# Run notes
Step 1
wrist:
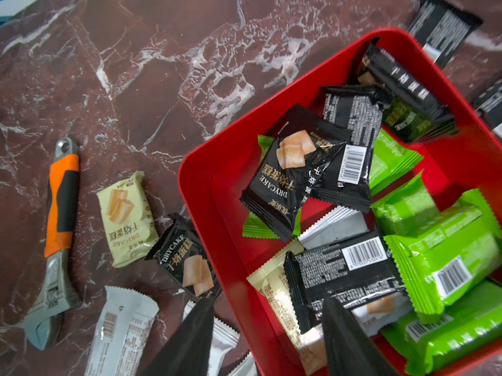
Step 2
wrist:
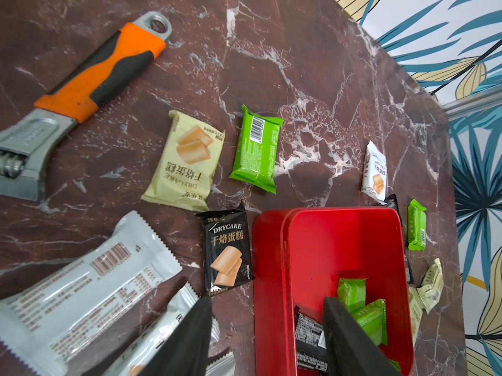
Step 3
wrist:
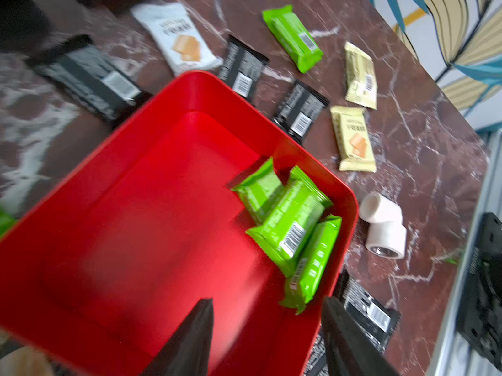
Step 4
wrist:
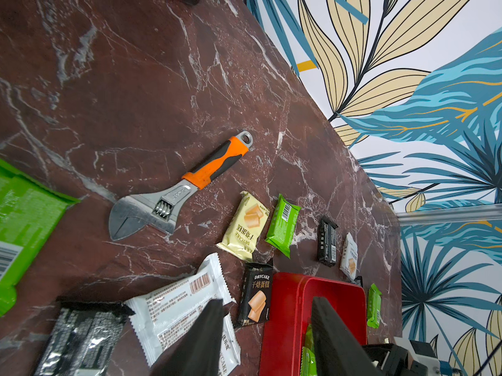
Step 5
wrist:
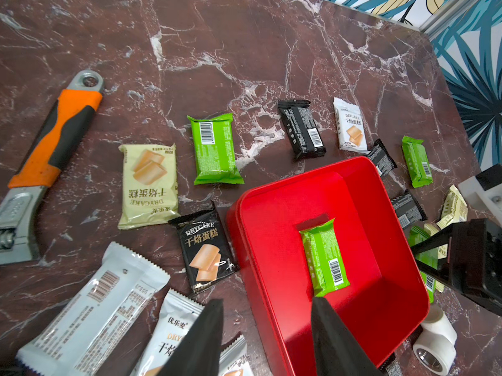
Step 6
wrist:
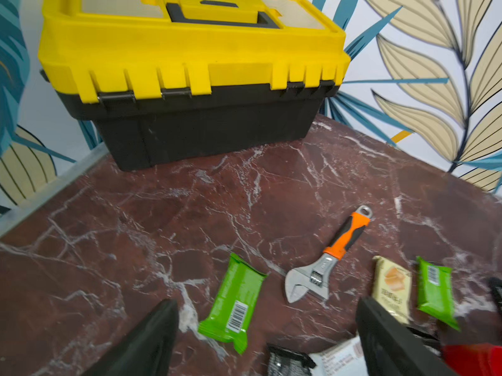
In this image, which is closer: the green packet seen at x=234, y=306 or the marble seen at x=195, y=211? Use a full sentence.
Comparing how far the green packet seen at x=234, y=306 and the marble seen at x=195, y=211 are from the camera, the nearer is the green packet.

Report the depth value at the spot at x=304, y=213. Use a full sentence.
The spot at x=304, y=213 is at a depth of 330 mm.

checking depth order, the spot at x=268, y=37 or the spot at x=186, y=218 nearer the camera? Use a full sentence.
Comparing the spot at x=268, y=37 and the spot at x=186, y=218, the smaller distance from the camera belongs to the spot at x=268, y=37.

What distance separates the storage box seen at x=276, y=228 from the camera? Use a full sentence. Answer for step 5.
The storage box seen at x=276, y=228 is at a depth of 251 mm.

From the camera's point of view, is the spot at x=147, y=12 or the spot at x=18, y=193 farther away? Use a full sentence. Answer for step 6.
Of the spot at x=18, y=193 and the spot at x=147, y=12, the more distant from the viewpoint is the spot at x=18, y=193.

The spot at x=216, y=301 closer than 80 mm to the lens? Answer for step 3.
no

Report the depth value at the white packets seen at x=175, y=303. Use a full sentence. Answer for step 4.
The white packets seen at x=175, y=303 sit 205 mm from the camera.

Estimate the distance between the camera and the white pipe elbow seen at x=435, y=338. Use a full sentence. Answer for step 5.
The picture puts the white pipe elbow seen at x=435, y=338 at a depth of 254 mm.

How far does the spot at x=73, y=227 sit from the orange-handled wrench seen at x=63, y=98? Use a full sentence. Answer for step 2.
The distance of the orange-handled wrench seen at x=63, y=98 from the spot at x=73, y=227 is about 83 mm.

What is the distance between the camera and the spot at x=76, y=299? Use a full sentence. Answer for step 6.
The spot at x=76, y=299 is at a depth of 232 mm.

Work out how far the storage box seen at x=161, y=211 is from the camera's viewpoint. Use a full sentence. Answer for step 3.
The camera sees the storage box seen at x=161, y=211 at a depth of 190 mm.

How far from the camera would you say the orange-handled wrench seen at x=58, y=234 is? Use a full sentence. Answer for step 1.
In camera coordinates, the orange-handled wrench seen at x=58, y=234 has a depth of 233 mm.

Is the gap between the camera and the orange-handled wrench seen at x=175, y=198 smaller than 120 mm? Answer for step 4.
no

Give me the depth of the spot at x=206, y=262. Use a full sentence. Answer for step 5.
The spot at x=206, y=262 has a depth from the camera of 205 mm.

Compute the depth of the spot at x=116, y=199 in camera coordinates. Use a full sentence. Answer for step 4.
By my estimate, the spot at x=116, y=199 is 203 mm from the camera.

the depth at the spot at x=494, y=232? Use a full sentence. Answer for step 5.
The distance from the camera to the spot at x=494, y=232 is 190 mm.

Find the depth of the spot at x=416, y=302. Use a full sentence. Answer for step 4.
The camera's distance to the spot at x=416, y=302 comes out to 648 mm.

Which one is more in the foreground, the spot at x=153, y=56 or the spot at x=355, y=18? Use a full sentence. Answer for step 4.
Looking at the spot at x=153, y=56 and the spot at x=355, y=18, the camera sits closer to the spot at x=153, y=56.

